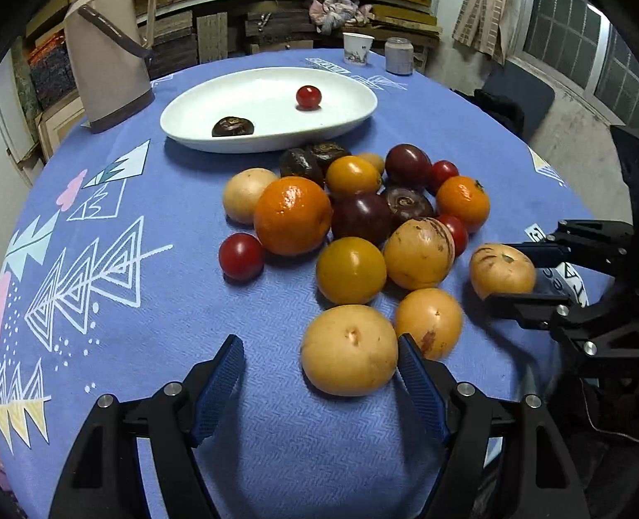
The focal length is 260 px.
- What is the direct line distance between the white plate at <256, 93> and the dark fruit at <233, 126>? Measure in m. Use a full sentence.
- Going straight from the white plate at <256, 93> to the dark fruit at <233, 126> covers 0.165 meters.
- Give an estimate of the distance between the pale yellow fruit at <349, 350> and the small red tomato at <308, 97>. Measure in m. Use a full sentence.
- The direct distance between the pale yellow fruit at <349, 350> and the small red tomato at <308, 97> works out to 0.283 meters.
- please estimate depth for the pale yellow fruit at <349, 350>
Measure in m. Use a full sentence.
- The pale yellow fruit at <349, 350> has a depth from the camera of 0.098 meters.
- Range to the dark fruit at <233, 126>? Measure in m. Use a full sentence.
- The z-distance from the camera to the dark fruit at <233, 126> is 0.206 meters.
